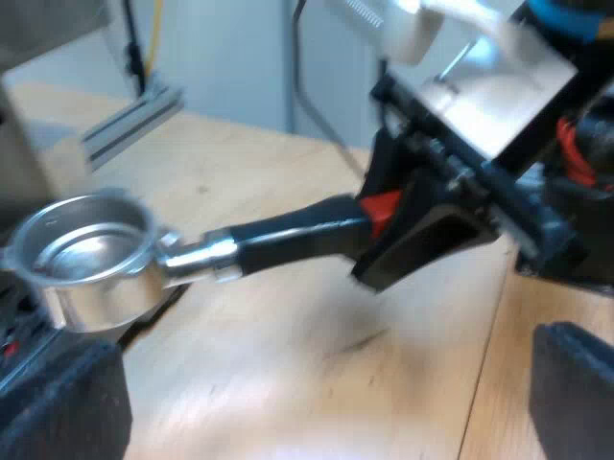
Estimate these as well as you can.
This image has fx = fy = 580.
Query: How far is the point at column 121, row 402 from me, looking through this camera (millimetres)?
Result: 116
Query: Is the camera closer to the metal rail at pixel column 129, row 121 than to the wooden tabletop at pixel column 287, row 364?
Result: no
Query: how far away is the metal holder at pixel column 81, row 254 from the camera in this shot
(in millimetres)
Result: 267
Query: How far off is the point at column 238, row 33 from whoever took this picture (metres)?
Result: 1.298
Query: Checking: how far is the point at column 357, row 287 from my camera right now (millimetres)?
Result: 518
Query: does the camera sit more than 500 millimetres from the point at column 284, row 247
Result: no
